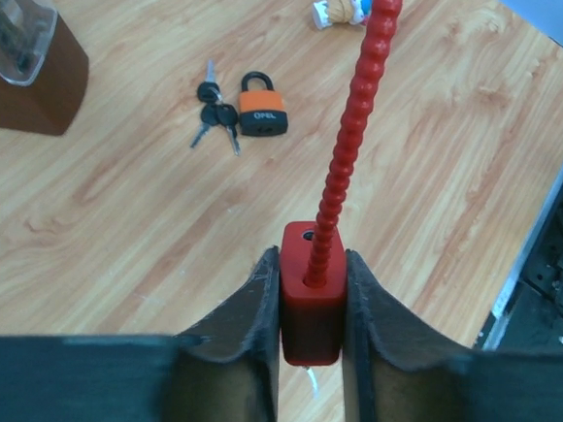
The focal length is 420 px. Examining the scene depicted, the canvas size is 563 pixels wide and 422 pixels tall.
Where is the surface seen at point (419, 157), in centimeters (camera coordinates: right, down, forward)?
(15.0, -5.8, 44.2)

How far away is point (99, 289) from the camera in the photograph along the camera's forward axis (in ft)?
1.16

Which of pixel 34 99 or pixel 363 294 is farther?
pixel 34 99

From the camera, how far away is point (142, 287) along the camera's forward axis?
0.36 m

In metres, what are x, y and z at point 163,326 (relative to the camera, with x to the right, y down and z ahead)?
(-0.095, 0.094, 0.349)

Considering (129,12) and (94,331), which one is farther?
(129,12)

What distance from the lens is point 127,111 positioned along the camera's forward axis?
41.1cm

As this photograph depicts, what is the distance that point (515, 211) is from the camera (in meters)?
0.44

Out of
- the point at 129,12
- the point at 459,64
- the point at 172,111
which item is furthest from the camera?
the point at 459,64

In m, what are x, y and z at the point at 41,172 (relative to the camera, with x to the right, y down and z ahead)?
(-0.206, -0.033, 0.379)

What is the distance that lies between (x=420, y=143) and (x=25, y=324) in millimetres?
399

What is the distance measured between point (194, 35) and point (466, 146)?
321 millimetres

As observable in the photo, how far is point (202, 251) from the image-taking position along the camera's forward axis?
14.75 inches

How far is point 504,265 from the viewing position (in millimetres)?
412

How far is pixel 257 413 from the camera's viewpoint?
3.23 inches

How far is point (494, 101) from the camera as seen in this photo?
1.594 feet

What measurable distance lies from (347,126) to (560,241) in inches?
17.51

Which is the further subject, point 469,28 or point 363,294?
point 469,28

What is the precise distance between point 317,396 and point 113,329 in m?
0.17

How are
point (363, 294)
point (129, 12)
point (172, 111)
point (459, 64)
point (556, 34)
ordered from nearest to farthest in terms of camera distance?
point (363, 294) < point (172, 111) < point (129, 12) < point (459, 64) < point (556, 34)

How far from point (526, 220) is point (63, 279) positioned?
45.1cm

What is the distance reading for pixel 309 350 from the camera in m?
0.12

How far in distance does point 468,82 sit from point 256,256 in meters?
0.34
